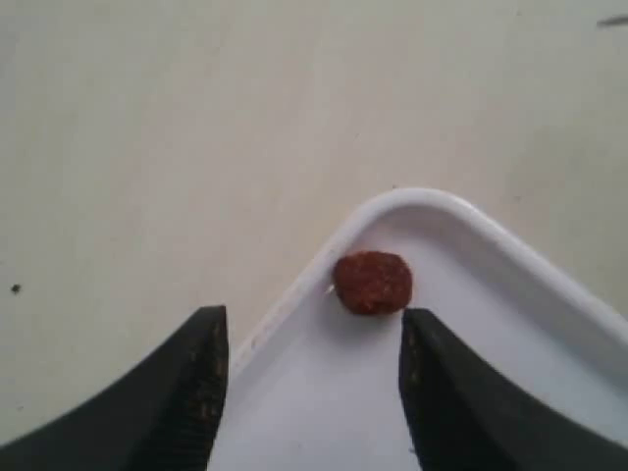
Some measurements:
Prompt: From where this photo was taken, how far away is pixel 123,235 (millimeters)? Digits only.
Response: 219

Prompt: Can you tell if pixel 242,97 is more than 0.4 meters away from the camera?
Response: Nope.

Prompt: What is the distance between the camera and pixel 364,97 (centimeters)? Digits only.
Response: 18.6

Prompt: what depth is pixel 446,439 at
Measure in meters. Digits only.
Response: 0.086

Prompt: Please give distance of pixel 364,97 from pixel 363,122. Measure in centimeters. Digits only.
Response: 1.0

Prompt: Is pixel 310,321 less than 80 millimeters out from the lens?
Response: Nope.

